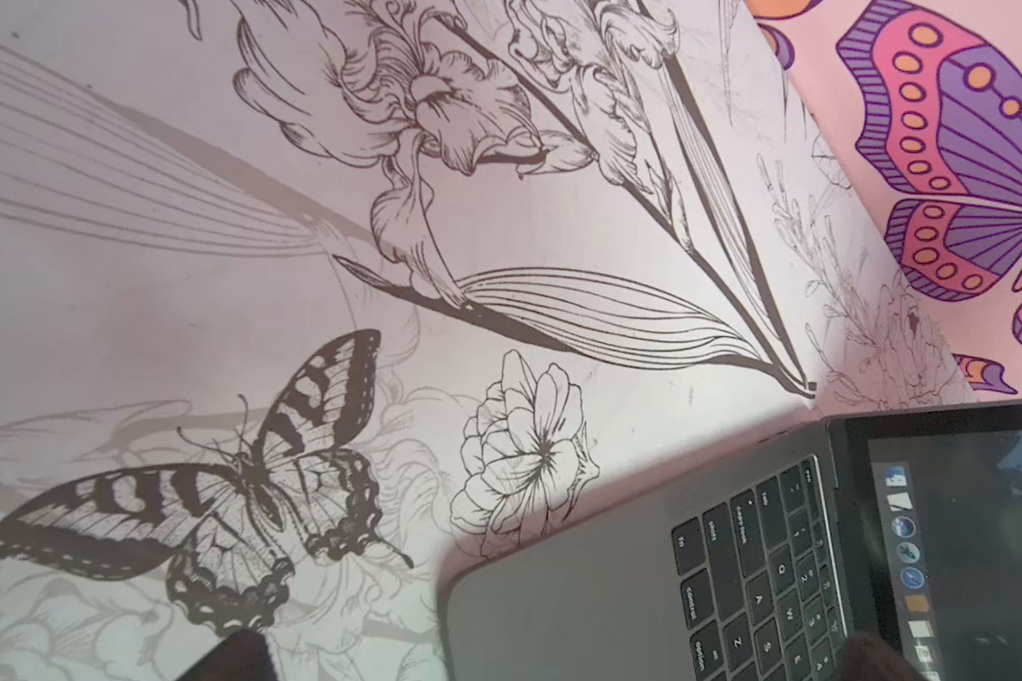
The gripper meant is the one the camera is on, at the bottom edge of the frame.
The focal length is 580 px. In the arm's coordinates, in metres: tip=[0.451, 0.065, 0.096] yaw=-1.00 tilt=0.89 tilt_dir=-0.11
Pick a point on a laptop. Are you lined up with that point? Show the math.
Laptop: at (977, 533)
Going straight down, the gripper lands at: (374, 579)
Gap right in the image ≈ 0.252 m
Gap up in the image ≈ -0.003 m
Image right, in the arm's axes = (cos(yaw), sin(yaw)) = (cos(-1.00), sin(-1.00)) = (0.540, -0.841)
Image up, in the arm's axes = (-sin(yaw), cos(yaw)) = (0.841, 0.540)
Move = gap right · image right + gap up · image up = 0.252 · (0.540, -0.841) + (-0.003) · (0.841, 0.540) = (0.134, -0.214) m
Goal = tip + move = (0.451, 0.065) + (0.134, -0.214) = (0.585, -0.149) m
Distance to move = √(0.134² + (-0.214)²) = 0.252 m
Lined up (within 0.02 m)? 0.252 ≥ 0.02, so no
